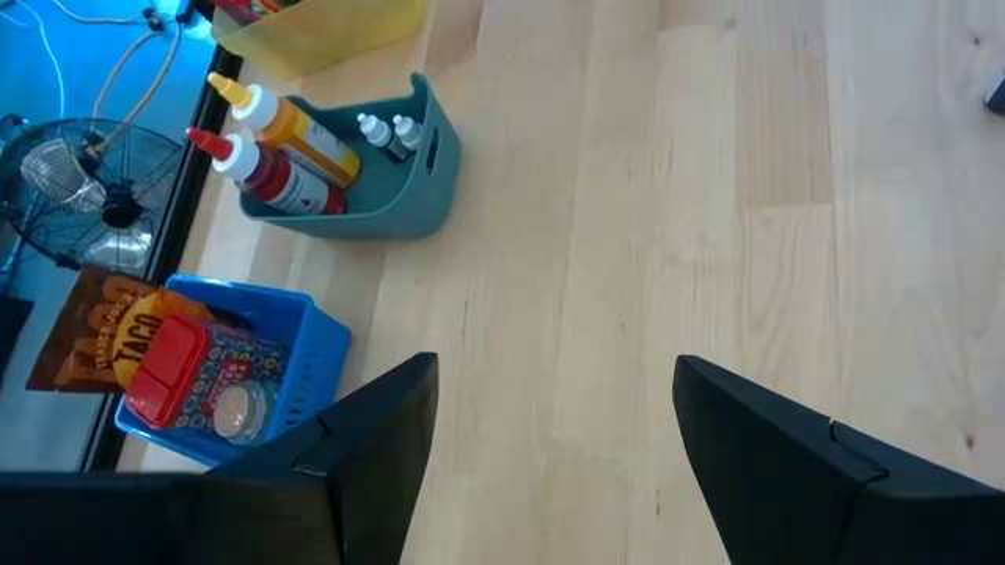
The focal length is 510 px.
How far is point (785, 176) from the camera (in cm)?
27.5
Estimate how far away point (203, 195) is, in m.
0.490
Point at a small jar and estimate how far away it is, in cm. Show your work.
Location: (245, 402)
Opposite edges: (234, 443), (252, 382)
Apparent span = √((252 − 234)² + (443 − 382)²) = 64 px
True span ≈ 3.7 cm
Distance = focal length × true span ÷ apparent span = 510 × 3.7 ÷ 64 = 29.5 cm
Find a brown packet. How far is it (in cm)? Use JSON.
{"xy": [116, 308], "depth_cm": 31.7}
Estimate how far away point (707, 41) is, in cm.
31.8
